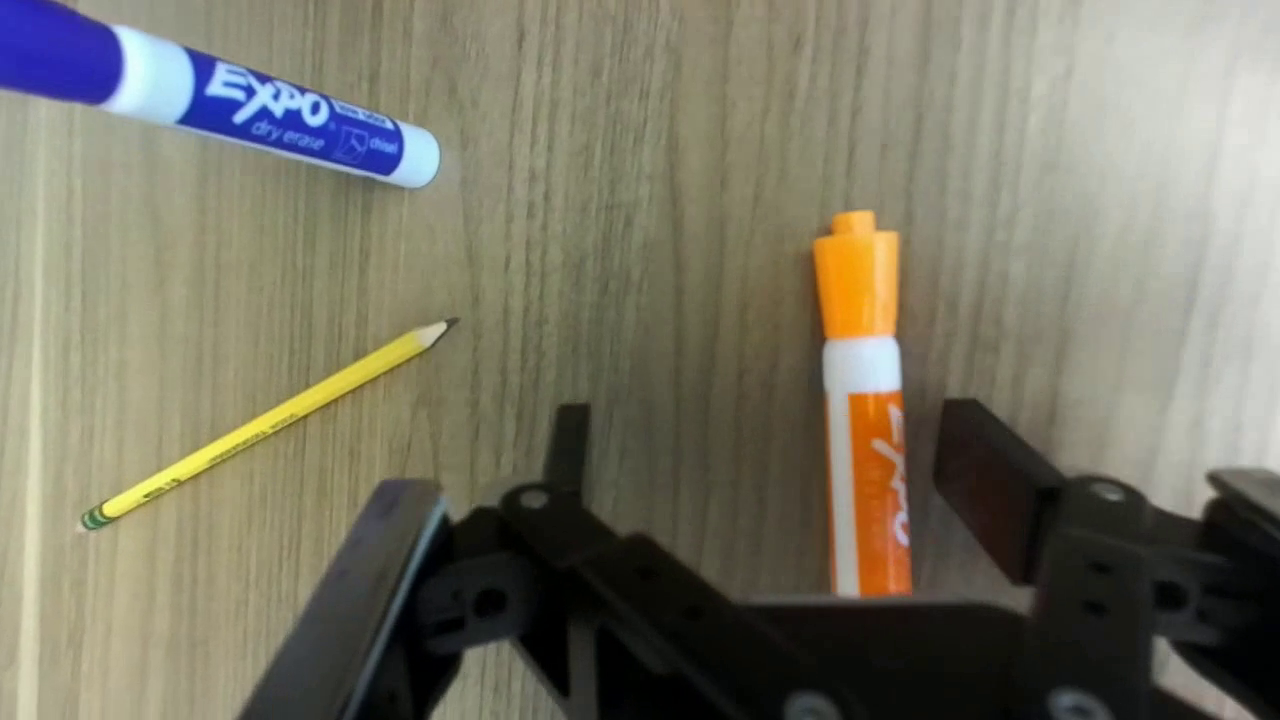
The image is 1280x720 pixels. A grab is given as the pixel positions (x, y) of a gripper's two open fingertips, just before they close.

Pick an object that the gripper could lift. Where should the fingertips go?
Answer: [[789, 401], [942, 391]]

